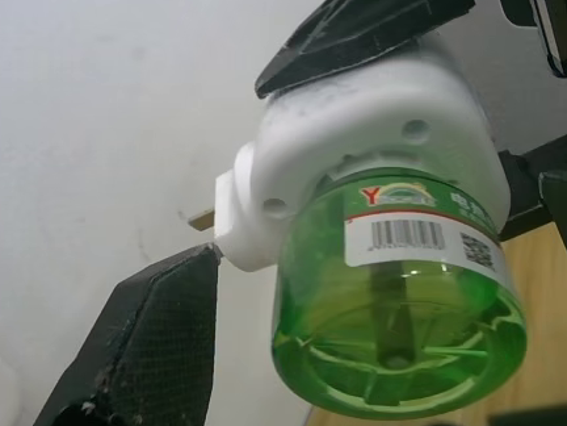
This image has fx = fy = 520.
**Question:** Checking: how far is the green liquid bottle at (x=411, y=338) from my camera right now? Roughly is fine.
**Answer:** 9 cm.

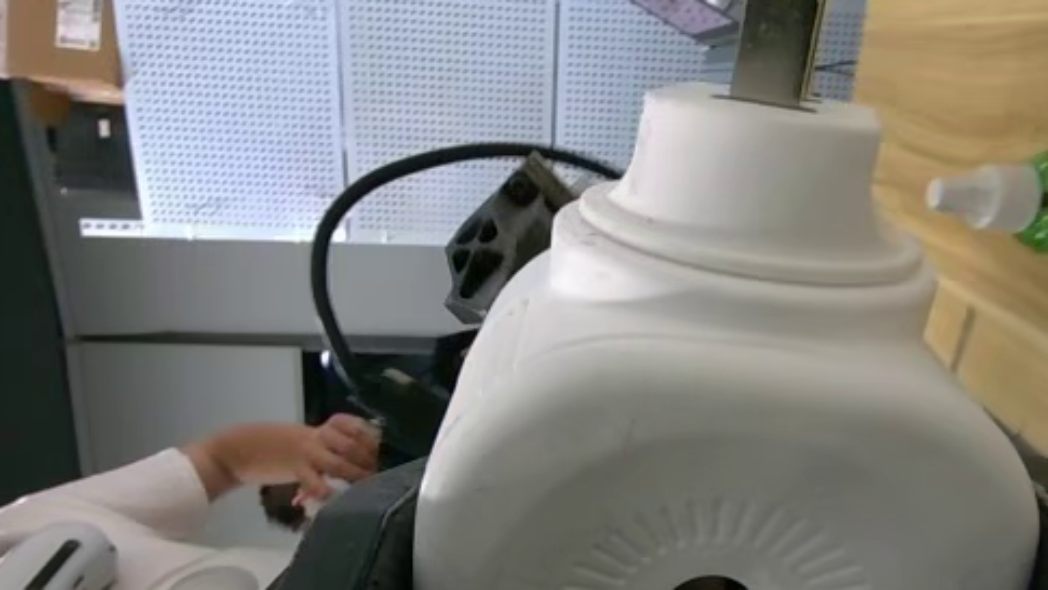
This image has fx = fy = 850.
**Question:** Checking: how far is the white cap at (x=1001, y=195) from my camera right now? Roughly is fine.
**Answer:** 35 cm.

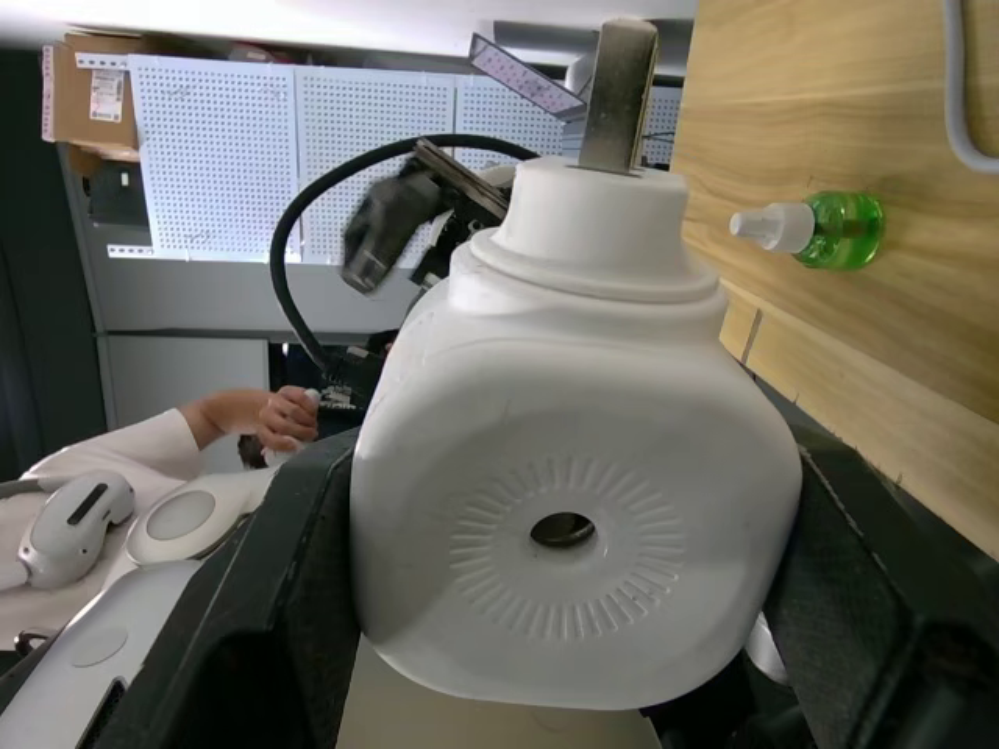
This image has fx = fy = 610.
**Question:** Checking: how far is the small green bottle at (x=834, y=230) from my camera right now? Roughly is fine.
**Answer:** 34 cm.

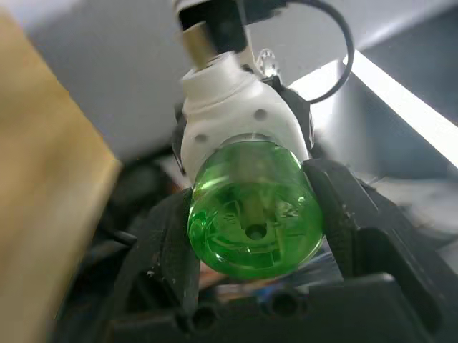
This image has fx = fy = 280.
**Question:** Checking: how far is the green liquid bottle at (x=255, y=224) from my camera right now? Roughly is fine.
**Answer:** 8 cm.

